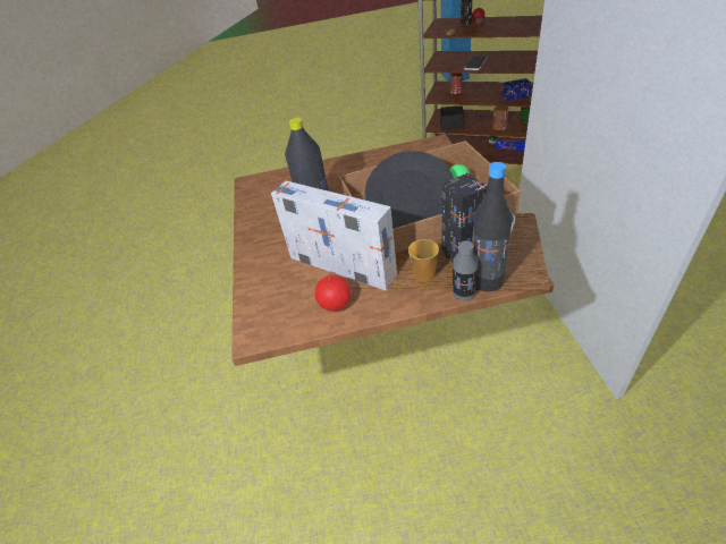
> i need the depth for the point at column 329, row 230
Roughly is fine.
104 centimeters.
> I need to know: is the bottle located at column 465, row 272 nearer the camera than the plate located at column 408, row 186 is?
Yes.
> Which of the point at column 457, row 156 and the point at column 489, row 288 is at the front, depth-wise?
The point at column 489, row 288.
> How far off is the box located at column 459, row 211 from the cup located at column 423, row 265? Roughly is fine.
14 centimeters.
